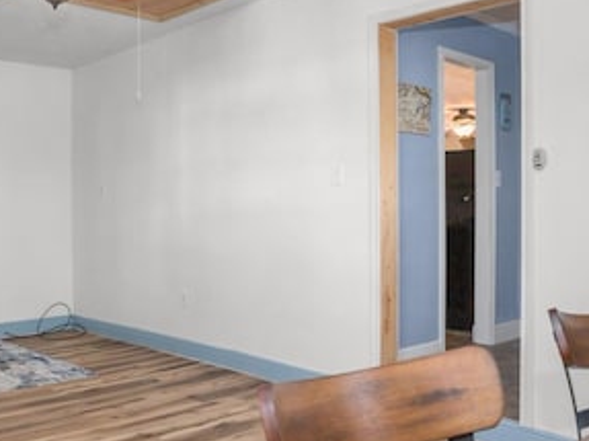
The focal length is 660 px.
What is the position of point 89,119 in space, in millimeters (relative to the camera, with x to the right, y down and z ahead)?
(-1947, -948, 6073)

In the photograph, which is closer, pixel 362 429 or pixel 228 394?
pixel 362 429

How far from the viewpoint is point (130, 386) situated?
415 cm

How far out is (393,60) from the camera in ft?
12.8

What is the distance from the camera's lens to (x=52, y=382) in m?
4.20

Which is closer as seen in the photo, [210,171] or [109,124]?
[210,171]

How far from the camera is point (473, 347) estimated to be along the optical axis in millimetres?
1171

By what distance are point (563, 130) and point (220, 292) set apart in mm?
2546

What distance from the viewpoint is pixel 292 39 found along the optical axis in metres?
4.25

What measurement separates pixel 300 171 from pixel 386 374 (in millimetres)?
3214

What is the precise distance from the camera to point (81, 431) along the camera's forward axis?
10.7ft

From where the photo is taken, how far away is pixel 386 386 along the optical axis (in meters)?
1.02

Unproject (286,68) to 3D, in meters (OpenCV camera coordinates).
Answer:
(-0.07, -0.97, 4.29)

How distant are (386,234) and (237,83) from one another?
1.58 metres

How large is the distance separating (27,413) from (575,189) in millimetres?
3007

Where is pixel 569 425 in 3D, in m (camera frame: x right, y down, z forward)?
(1.20, 0.91, 3.09)

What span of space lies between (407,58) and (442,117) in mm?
628

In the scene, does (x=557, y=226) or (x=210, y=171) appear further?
(x=210, y=171)

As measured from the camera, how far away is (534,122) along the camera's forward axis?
10.4 ft

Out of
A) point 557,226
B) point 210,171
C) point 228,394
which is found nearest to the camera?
point 557,226

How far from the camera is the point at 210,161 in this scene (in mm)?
4830

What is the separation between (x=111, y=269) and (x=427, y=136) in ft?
9.58

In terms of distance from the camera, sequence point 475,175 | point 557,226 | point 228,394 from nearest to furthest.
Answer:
point 557,226 < point 228,394 < point 475,175
